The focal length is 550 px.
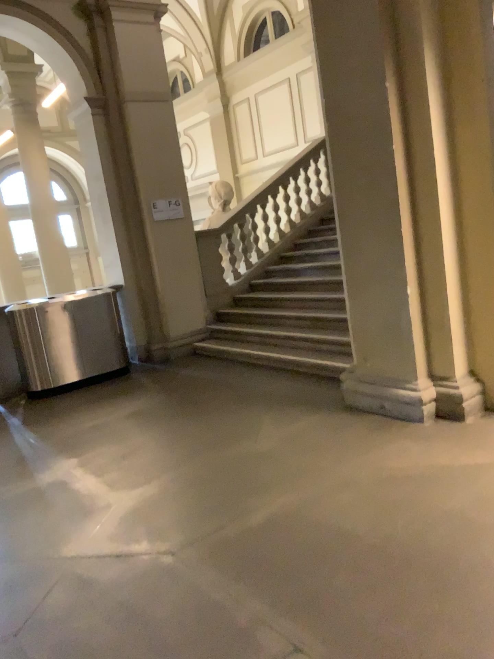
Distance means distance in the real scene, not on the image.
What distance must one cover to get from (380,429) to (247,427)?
972 mm

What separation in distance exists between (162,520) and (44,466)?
1.39 m

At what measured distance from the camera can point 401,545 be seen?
2346mm

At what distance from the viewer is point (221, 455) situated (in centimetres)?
360

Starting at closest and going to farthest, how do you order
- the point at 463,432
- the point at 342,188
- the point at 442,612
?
the point at 442,612 → the point at 463,432 → the point at 342,188

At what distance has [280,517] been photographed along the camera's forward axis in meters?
2.72

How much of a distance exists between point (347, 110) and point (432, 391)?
6.38 ft

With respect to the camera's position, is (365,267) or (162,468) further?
(365,267)

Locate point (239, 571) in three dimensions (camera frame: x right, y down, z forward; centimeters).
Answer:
(-4, 103, 233)

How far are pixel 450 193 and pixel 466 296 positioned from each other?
2.20ft

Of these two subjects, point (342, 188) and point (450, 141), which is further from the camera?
point (342, 188)

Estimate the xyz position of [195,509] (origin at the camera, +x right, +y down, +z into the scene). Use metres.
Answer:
(-0.28, 0.97, 2.93)

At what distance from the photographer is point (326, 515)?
2682 millimetres

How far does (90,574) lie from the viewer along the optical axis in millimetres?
2490

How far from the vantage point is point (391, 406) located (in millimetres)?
3828

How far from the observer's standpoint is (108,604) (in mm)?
2254

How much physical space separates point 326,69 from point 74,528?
10.7 feet

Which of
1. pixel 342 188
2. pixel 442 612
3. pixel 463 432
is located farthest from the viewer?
pixel 342 188

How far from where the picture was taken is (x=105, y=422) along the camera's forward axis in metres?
4.62

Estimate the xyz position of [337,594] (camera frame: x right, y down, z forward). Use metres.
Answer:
(0.34, 1.02, 2.10)

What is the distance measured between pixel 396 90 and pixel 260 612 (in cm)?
303

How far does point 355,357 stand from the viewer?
414 centimetres
